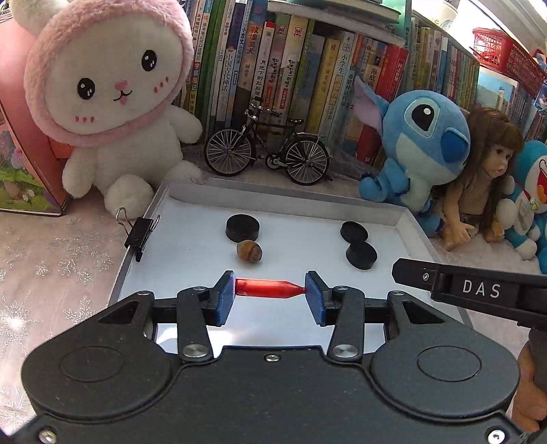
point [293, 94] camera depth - 35 cm
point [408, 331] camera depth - 6 cm
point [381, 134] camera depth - 30 cm
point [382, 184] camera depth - 29 cm
